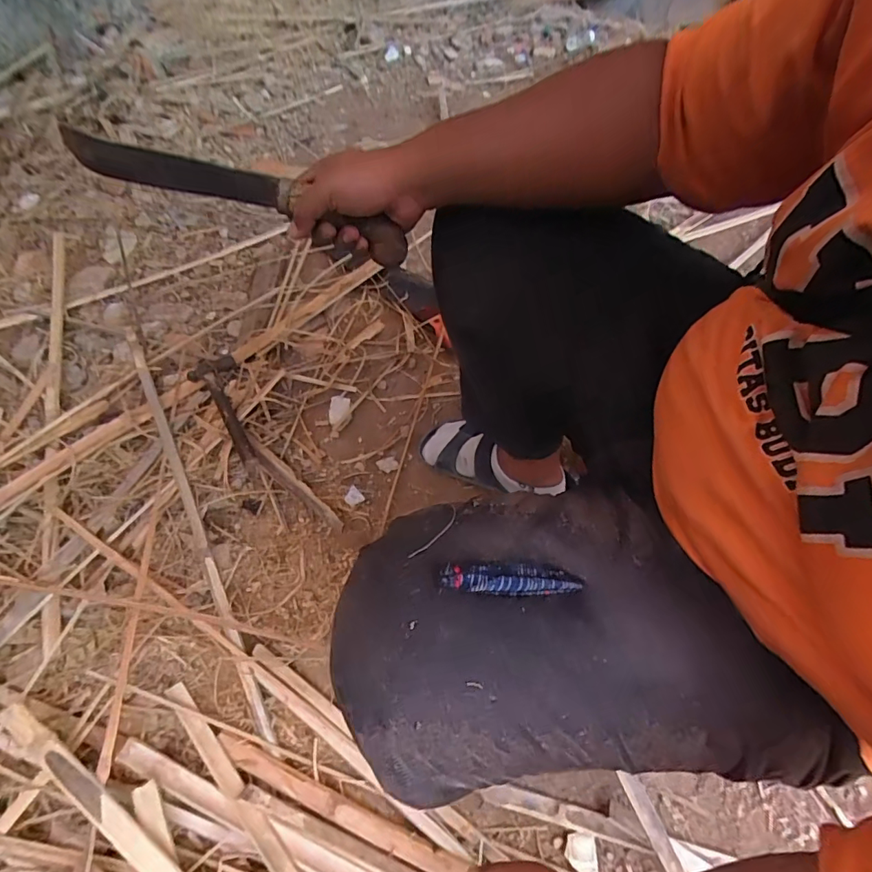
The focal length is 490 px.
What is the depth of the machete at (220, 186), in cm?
45.6
